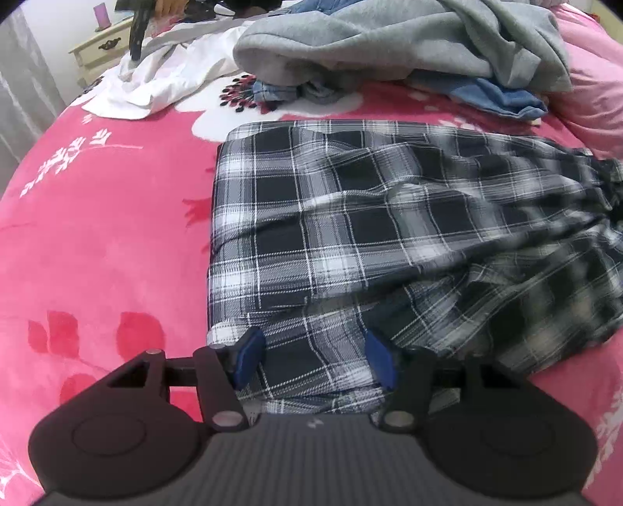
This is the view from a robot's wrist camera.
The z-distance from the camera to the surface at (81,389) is 0.163 m.
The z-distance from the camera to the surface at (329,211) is 0.213 m.
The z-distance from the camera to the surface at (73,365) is 0.172 m.
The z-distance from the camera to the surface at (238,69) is 0.371 m.
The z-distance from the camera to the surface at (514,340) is 0.158 m.
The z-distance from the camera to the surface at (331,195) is 0.217 m.
